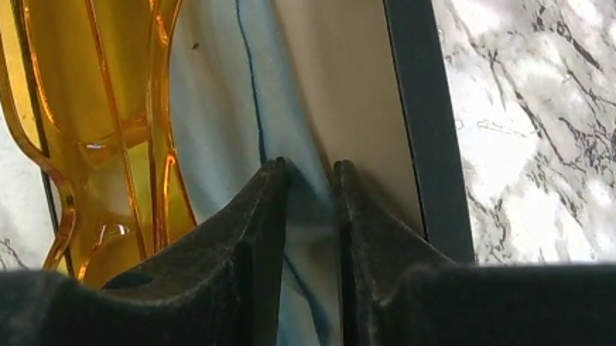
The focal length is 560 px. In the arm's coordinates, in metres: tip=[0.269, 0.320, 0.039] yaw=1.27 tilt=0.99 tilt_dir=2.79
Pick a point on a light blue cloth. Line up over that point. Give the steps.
Light blue cloth: at (238, 117)
Spot straight below the gripper: (307, 173)
Gap right in the picture ≈ -0.019 m
Gap up in the picture ≈ 0.015 m
Picture right, in the arm's axes = (cos(yaw), sin(yaw)) = (cos(1.27), sin(1.27)) = (0.296, 0.955)
Picture up, in the arm's axes = (-sin(yaw), cos(yaw)) = (-0.955, 0.296)
Move = gap right × picture right + gap up × picture up = -0.019 × (0.296, 0.955) + 0.015 × (-0.955, 0.296) = (-0.020, -0.014) m
Target = tip + move = (0.269, 0.320) + (-0.020, -0.014) = (0.249, 0.306) m
Length of the move = √((-0.020)² + (-0.014)²) = 0.024 m
Already lined up (within 0.02 m)? 0.024 ≥ 0.02, so no
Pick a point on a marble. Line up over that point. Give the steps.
Marble: at (587, 167)
Spot straight below the gripper: (307, 173)
Gap right in the picture ≈ 0.091 m
Gap up in the picture ≈ 0.000 m
Picture right, in the arm's axes = (cos(yaw), sin(yaw)) = (cos(1.27), sin(1.27)) = (0.296, 0.955)
Picture up, in the arm's axes = (-sin(yaw), cos(yaw)) = (-0.955, 0.296)
Move = gap right × picture right + gap up × picture up = 0.091 × (0.296, 0.955) + 0.000 × (-0.955, 0.296) = (0.027, 0.087) m
Target = tip + move = (0.269, 0.320) + (0.027, 0.087) = (0.296, 0.407) m
Length of the move = √(0.027² + 0.087²) = 0.091 m
Already lined up (within 0.02 m)? 0.091 ≥ 0.02, so no
